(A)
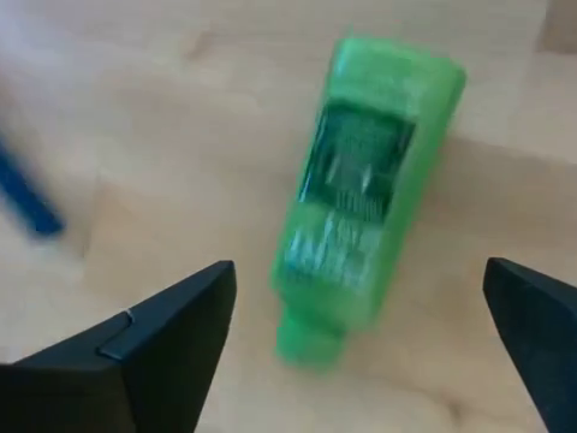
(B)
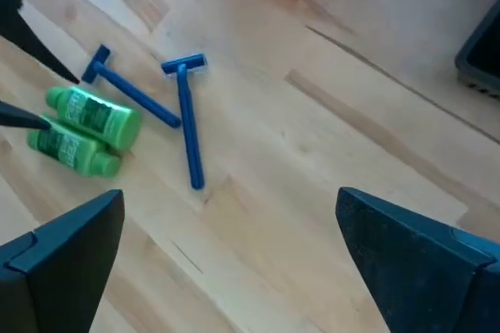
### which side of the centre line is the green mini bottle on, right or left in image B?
left

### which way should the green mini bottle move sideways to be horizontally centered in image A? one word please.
left

